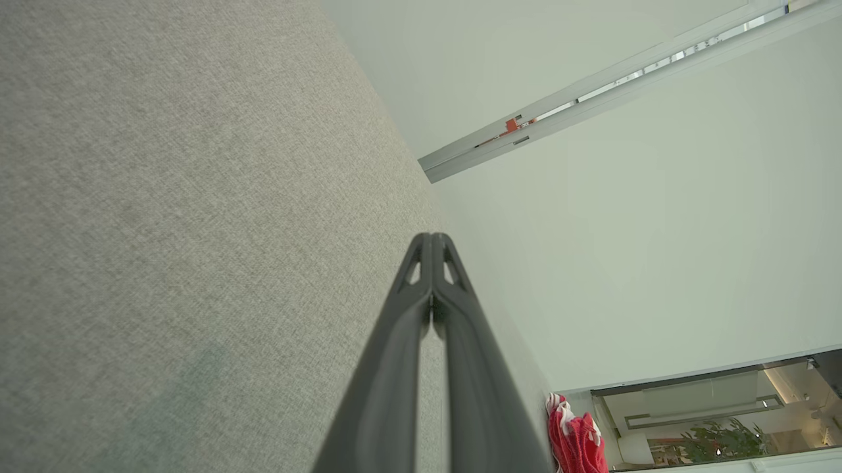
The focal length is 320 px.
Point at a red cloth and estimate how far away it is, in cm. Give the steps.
Pixel: (577, 442)
Endpoints: (550, 437), (598, 430)
Apparent span = √((598 - 550)² + (437 - 430)²) = 49 px
Real span ≈ 7.6 cm
Depth = focal length × real span / apparent span = 320 × 7.6 / 49 = 49.6 cm
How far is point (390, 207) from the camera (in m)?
0.311
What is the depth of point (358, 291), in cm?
23.2
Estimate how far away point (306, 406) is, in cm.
17.3
